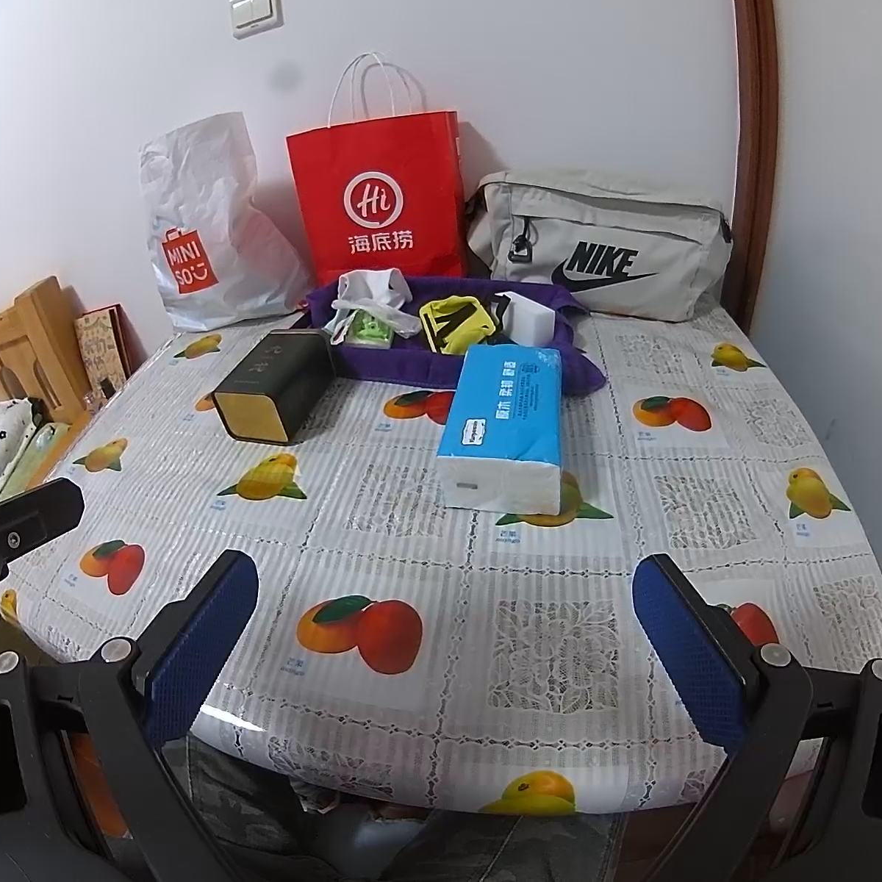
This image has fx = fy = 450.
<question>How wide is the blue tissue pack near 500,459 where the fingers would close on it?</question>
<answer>85 millimetres.</answer>
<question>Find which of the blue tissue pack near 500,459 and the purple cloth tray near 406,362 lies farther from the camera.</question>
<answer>The purple cloth tray.</answer>
